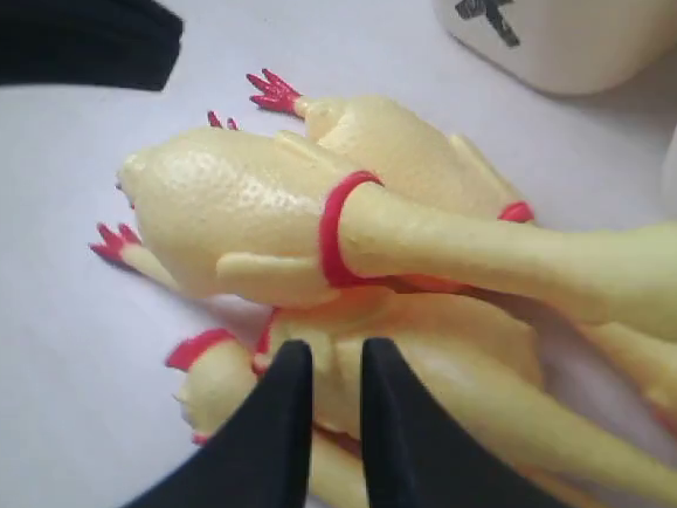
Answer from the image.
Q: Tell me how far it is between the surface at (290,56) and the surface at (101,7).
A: It comes to 30.3 centimeters.
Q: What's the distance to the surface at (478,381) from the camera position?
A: Roughly 22.6 centimeters.
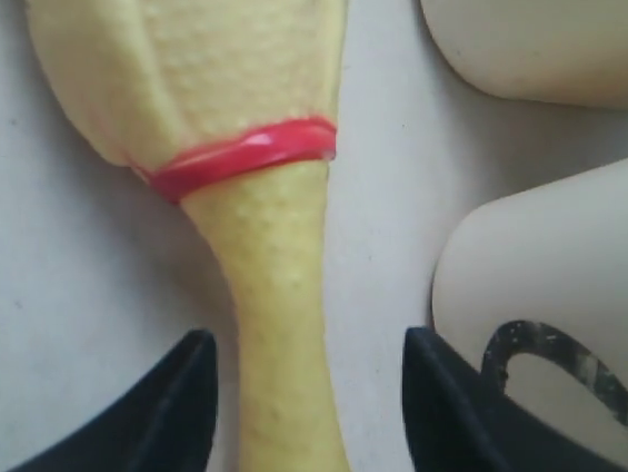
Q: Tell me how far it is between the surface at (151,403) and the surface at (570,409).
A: It comes to 12.5 centimeters.
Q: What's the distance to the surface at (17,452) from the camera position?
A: Roughly 13.6 centimeters.
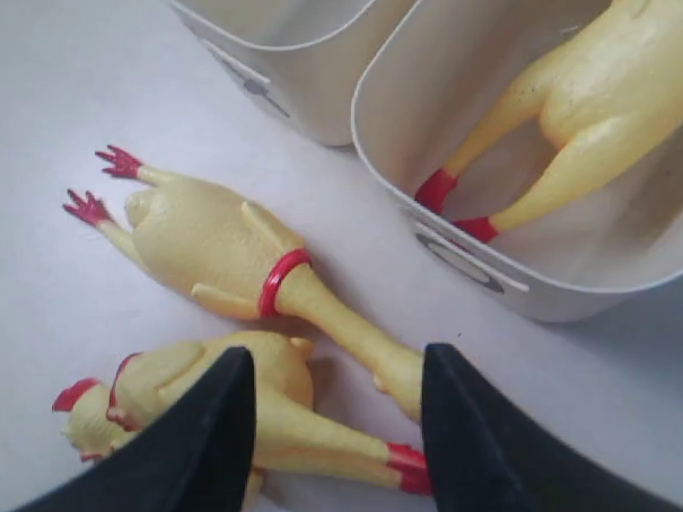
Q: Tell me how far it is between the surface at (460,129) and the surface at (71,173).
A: It comes to 34.0 centimeters.
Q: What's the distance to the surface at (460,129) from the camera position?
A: Roughly 40.6 centimeters.
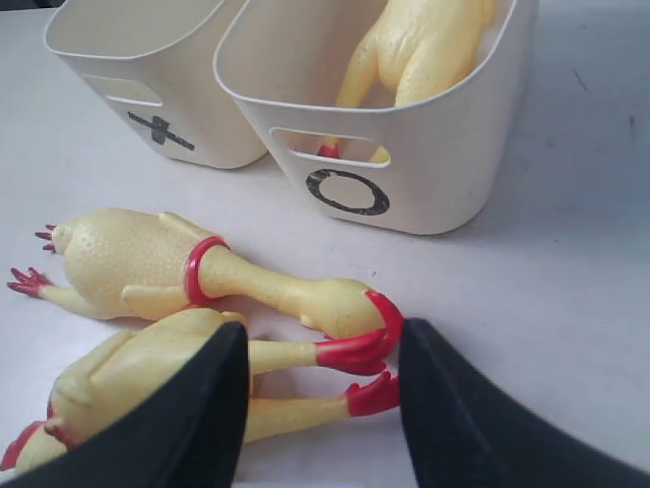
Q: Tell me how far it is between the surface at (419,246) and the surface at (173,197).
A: It comes to 24.6 centimeters.
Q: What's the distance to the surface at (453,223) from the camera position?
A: Roughly 35.4 centimeters.
